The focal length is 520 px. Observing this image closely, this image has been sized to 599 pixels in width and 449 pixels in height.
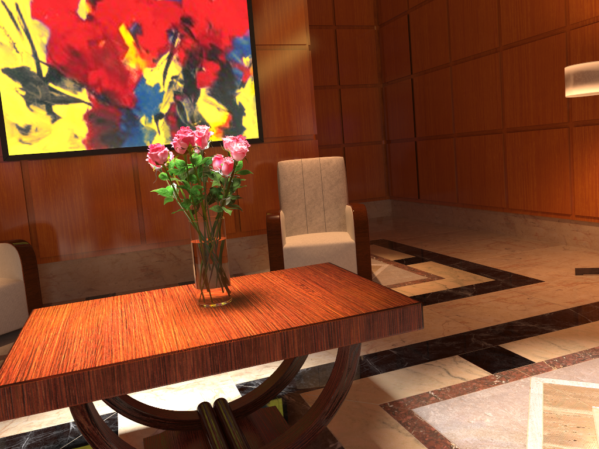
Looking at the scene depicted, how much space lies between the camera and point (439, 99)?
20.1 feet

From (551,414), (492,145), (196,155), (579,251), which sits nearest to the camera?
(196,155)

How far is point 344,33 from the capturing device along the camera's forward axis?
23.2 ft

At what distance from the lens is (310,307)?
63.6 inches

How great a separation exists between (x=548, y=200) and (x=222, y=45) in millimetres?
3211

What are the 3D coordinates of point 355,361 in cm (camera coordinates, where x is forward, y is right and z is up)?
(167, 18, -51)

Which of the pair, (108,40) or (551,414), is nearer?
(551,414)

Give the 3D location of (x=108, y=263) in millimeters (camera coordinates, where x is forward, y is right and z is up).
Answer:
(4209, -1551, -489)

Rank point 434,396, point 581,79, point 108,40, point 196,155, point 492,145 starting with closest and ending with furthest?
point 196,155 < point 434,396 < point 581,79 < point 108,40 < point 492,145

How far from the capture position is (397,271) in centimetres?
419

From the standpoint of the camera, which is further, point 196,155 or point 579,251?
point 579,251

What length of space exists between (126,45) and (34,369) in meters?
3.29

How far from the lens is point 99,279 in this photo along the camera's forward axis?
4196 millimetres

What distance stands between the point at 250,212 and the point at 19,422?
2.64 meters

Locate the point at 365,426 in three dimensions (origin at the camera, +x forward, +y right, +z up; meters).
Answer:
(1.90, 0.24, -0.82)

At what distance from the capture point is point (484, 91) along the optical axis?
5.37 m

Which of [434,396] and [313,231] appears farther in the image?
[313,231]

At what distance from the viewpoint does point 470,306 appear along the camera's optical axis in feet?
10.4

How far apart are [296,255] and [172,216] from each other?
1.22 meters

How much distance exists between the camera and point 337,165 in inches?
164

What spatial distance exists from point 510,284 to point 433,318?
89cm

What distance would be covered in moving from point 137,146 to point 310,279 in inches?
104

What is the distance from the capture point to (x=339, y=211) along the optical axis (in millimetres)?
4132
